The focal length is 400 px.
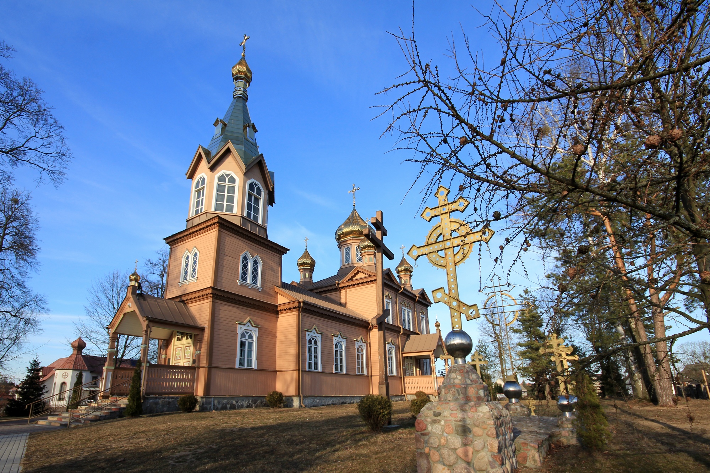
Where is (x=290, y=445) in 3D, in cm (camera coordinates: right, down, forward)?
(-131, 423, 812)

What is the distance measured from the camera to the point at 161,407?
13.9 m

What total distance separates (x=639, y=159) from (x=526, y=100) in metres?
0.83

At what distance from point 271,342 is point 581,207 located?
57.7 ft

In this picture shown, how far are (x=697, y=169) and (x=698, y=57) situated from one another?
2.70 ft

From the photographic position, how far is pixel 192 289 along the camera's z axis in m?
17.5

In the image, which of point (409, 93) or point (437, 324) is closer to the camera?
point (409, 93)

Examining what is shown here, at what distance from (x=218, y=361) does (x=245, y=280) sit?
3938mm

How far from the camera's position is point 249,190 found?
20203 millimetres

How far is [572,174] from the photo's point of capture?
241cm

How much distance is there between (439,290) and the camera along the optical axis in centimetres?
650

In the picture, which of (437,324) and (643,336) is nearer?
(643,336)

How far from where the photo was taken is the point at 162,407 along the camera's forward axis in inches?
548

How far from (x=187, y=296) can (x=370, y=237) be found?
1019 centimetres

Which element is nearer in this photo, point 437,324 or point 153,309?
point 153,309

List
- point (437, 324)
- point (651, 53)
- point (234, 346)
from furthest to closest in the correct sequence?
point (437, 324) > point (234, 346) > point (651, 53)

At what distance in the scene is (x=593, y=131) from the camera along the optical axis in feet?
7.22

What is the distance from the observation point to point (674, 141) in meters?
2.22

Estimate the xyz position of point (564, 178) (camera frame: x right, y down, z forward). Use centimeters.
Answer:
(138, -38, 263)

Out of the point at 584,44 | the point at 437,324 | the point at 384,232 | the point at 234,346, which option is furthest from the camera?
the point at 437,324

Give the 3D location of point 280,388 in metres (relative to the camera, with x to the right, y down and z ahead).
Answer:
(-3.40, 6.98, 18.41)

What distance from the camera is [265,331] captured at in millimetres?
18828

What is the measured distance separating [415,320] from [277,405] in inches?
624
